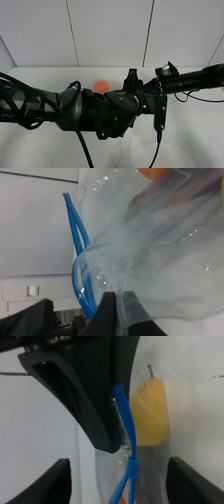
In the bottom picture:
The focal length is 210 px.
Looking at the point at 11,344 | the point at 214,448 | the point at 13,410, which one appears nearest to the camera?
the point at 11,344

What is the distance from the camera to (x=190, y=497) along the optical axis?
0.092 metres

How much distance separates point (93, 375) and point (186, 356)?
6.97 inches

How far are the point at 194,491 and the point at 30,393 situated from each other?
1.510 ft

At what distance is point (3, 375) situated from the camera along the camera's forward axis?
0.445 m

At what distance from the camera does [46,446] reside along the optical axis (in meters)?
0.512

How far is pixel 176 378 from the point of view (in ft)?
0.838

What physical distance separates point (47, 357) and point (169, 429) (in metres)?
0.200

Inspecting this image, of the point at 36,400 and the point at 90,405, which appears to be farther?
the point at 36,400

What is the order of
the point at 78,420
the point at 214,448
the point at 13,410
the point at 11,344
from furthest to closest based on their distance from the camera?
1. the point at 13,410
2. the point at 214,448
3. the point at 78,420
4. the point at 11,344

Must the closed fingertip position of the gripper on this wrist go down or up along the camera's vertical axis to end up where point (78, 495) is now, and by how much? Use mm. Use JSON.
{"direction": "down", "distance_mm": 171}

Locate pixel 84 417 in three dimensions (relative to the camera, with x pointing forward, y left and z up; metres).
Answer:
(0.128, 0.018, 0.002)

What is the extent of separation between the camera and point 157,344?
277 mm

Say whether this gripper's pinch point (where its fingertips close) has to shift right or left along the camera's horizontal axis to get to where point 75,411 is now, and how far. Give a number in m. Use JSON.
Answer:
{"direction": "left", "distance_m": 0.027}

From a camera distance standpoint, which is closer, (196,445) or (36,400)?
(196,445)

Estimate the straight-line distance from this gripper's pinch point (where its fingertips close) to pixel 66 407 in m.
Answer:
0.050

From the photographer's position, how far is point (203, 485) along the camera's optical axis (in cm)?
9.0

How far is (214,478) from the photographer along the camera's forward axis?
0.220m

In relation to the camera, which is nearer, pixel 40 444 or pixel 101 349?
pixel 101 349

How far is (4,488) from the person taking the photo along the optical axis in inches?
18.18

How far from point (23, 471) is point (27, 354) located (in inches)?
17.22

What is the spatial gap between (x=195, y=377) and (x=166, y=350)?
0.056 metres

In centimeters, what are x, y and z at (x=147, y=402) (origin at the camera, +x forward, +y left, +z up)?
(23.4, -3.7, 2.1)

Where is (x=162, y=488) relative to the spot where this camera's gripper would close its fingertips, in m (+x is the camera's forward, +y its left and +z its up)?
(0.152, -0.059, -0.057)

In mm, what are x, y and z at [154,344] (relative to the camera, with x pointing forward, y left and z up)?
(281, -53, 101)

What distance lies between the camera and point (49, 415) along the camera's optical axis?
510mm

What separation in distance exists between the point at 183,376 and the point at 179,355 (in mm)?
25
